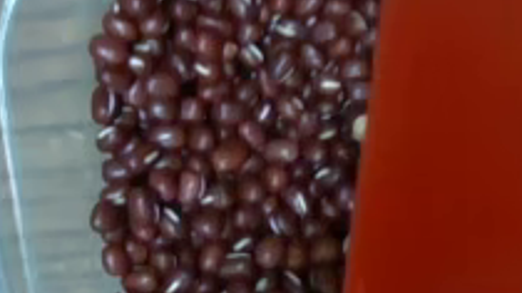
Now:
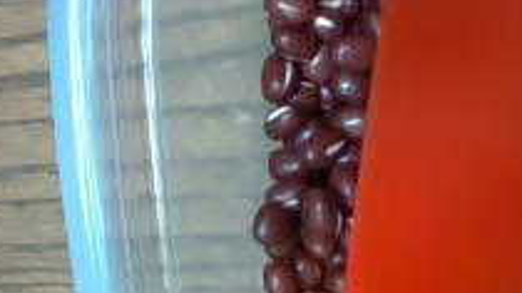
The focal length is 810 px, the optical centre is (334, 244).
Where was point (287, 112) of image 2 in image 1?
[112, 131]
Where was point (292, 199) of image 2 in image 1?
[120, 198]
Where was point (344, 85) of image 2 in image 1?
[156, 109]
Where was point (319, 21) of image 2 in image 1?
[133, 61]
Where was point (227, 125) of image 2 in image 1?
[65, 142]
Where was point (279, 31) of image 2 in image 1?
[102, 70]
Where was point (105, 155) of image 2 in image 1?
out of view
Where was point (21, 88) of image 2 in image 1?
out of view
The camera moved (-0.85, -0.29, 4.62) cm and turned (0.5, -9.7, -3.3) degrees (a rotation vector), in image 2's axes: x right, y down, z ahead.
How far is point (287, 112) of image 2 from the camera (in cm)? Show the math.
Same point in image 1: (112, 131)
Lens distortion: small
Without the rotation = (112, 131) rotated by (-0.5, 9.7, 3.3) degrees = (261, 133)
Disparity in x = 261 - 287 = -26 px
Pixels from centre = 261 - 334 = -73 px
Depth = (focal length * move right - pixels from centre * move ahead) / disparity = (810 * (-0.85) - (-73) * 4.62) / (-26) = (-688.5 - (-337.26)) / (-26) = -351.24 / (-26) = 13.5 cm
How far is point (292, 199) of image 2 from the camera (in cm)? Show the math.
Same point in image 1: (120, 198)
Lens distortion: small
Without the rotation = (120, 198) rotated by (-0.5, 9.7, 3.3) degrees = (264, 198)
Disparity in x = 264 - 292 = -28 px
Pixels from centre = 264 - 334 = -70 px
Depth = (focal length * move right - pixels from centre * move ahead) / disparity = (810 * (-0.85) - (-70) * 4.62) / (-28) = (-688.5 - (-323.4)) / (-28) = -365.1 / (-28) = 13.0 cm
